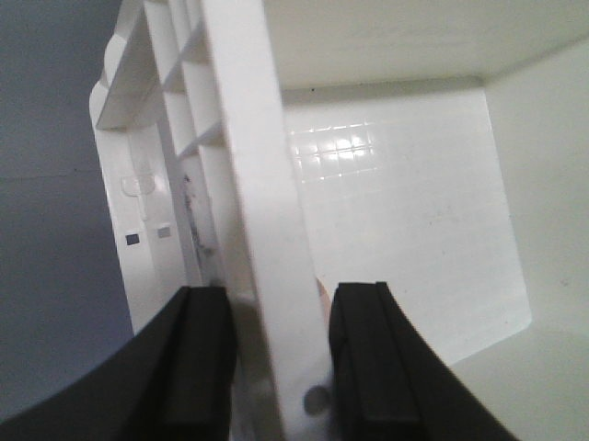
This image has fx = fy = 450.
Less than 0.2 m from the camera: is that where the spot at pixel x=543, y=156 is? nope
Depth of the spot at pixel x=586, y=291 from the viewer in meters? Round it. Looks like 0.39 m.
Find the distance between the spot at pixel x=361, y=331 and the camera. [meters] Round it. 0.09 m or so.
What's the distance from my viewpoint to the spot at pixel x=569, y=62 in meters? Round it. Roughly 0.38 m.
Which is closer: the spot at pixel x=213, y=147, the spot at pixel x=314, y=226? The spot at pixel x=213, y=147 is closer to the camera.
